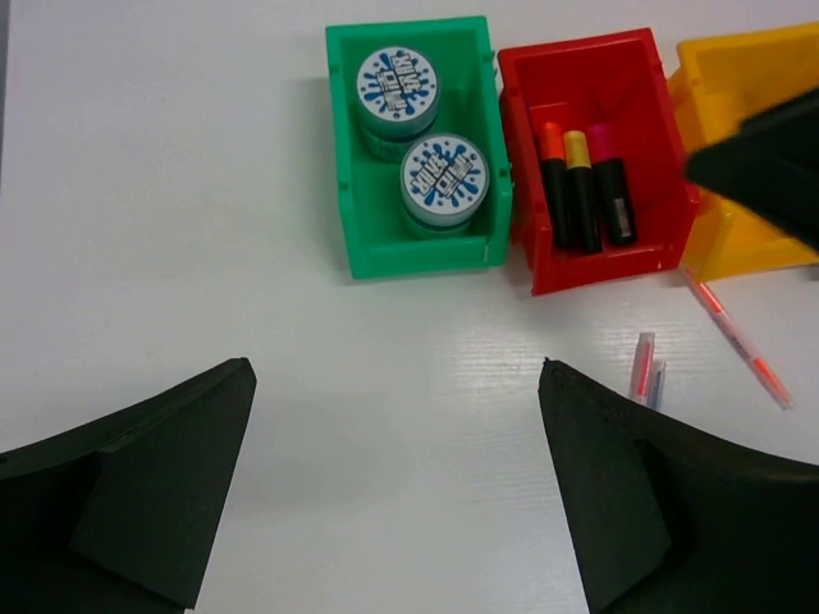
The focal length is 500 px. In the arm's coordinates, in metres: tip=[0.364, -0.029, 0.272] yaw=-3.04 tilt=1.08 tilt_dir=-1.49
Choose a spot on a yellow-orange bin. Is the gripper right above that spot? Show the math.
Yellow-orange bin: pixel (730, 77)
Spot straight below the gripper: (392, 398)
Error right in the picture ≈ 0.289 m
Error up in the picture ≈ 0.266 m
Picture right, in the arm's axes = (cos(yaw), sin(yaw)) = (cos(-3.04), sin(-3.04)) = (-0.995, -0.101)
Picture up, in the arm's axes = (-sin(yaw), cos(yaw)) = (0.101, -0.995)
Move = error right × picture right + error up × picture up = 0.289 × (-0.995, -0.101) + 0.266 × (0.101, -0.995) = (-0.261, -0.294) m
Target = tip + move = (0.364, -0.029) + (-0.261, -0.294) = (0.103, -0.323) m
Distance to move = √((-0.261)² + (-0.294)²) = 0.393 m
Lined up (within 0.02 m)? 0.393 ≥ 0.02, so no
